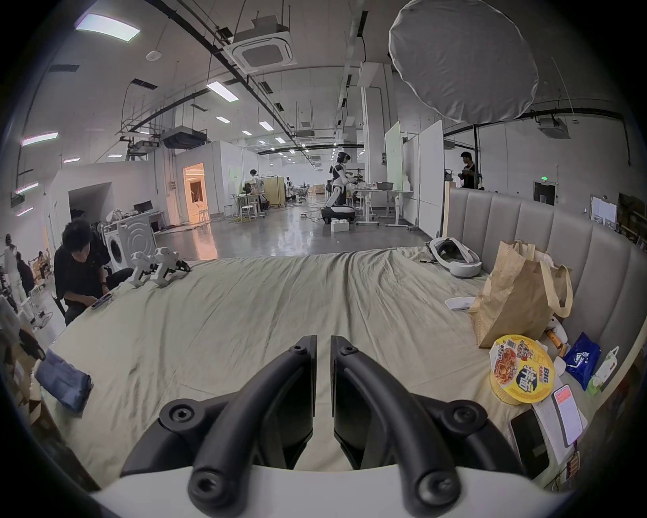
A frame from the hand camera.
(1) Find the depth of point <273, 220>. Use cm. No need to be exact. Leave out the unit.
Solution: 495
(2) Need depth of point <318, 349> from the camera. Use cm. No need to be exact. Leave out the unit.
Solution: 41
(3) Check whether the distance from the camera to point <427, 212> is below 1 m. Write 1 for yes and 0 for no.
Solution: 0
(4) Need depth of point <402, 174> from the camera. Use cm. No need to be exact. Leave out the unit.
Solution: 322
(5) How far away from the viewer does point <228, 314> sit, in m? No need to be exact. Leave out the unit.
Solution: 0.53
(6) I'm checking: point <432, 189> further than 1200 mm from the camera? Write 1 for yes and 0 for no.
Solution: 1
